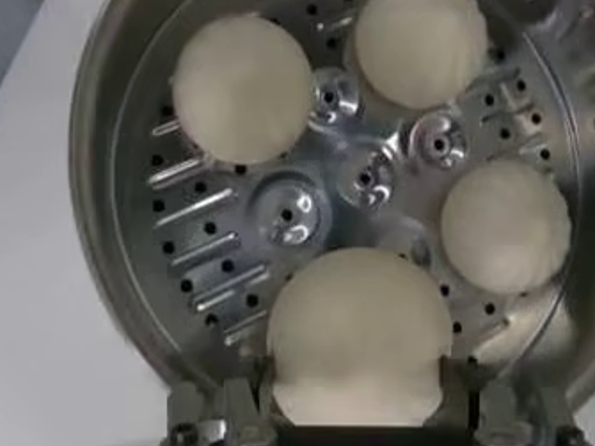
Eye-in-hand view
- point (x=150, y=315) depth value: 297 millimeters
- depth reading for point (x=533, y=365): 324 millimeters
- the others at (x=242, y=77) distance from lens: 293 millimeters
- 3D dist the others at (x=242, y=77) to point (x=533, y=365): 223 millimeters
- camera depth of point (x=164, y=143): 324 millimeters
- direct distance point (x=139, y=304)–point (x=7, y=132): 249 millimeters
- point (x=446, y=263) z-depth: 340 millimeters
